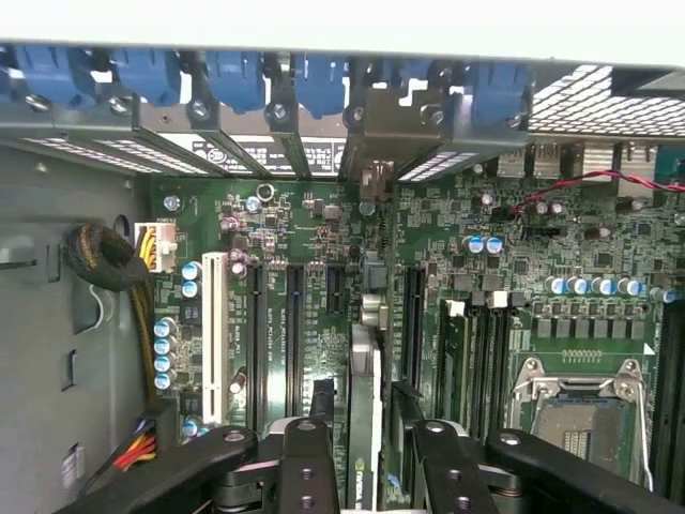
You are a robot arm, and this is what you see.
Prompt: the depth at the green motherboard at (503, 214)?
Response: 210mm

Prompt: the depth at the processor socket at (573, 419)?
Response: 230mm

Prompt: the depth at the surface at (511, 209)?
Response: 204mm

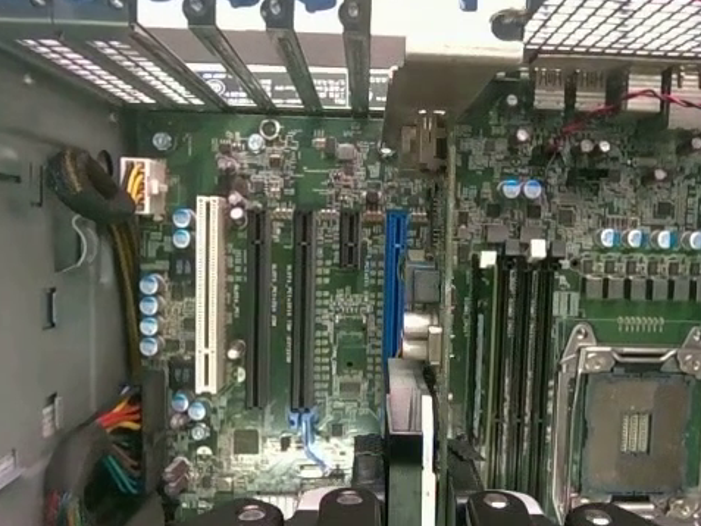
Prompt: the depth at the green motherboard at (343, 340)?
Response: 266mm

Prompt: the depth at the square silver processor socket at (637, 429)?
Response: 263mm

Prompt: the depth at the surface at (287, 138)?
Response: 264mm

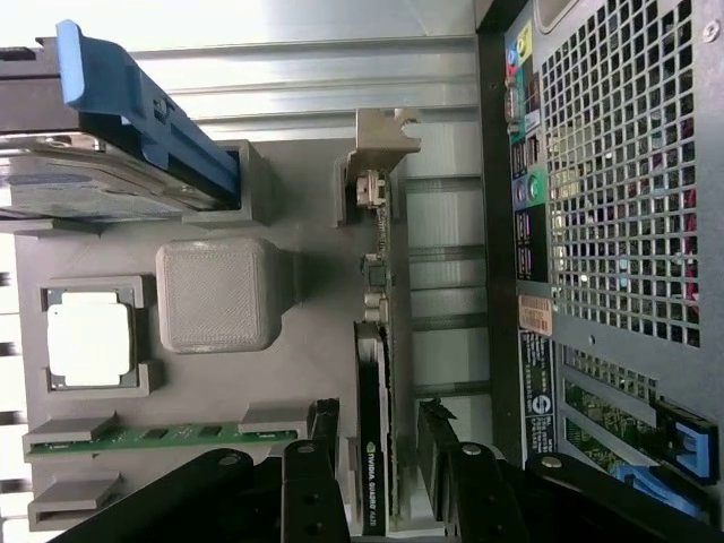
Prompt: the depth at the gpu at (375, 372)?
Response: 177mm

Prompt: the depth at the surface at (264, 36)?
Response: 251mm

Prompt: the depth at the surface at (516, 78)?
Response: 224mm

